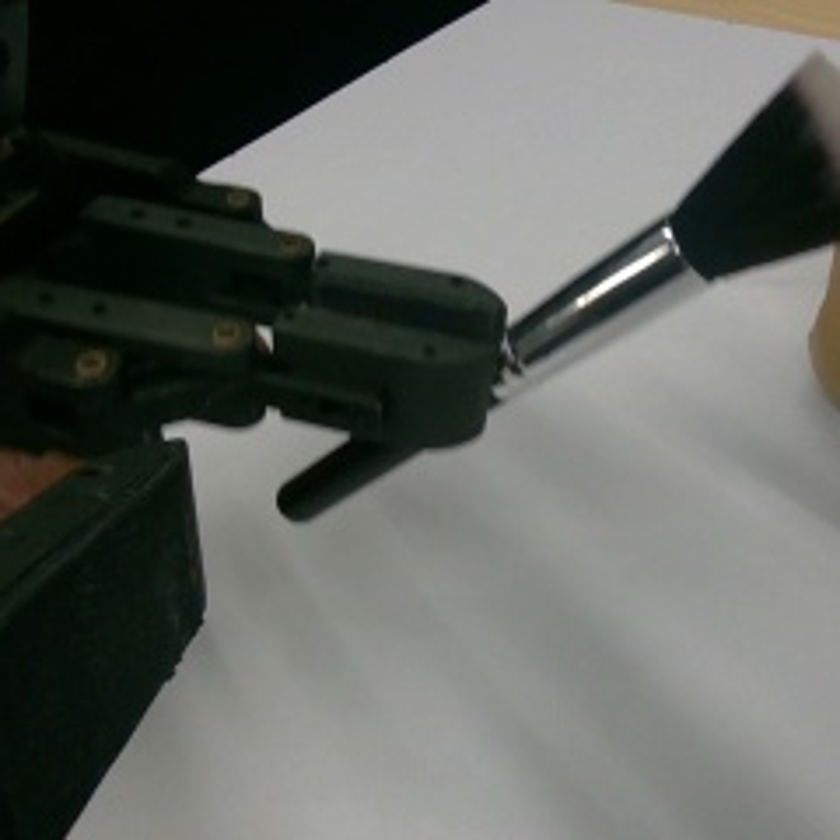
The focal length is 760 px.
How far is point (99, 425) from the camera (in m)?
0.133
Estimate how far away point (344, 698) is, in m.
0.215
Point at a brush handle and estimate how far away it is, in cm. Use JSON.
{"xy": [642, 278], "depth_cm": 13.0}
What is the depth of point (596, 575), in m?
0.218
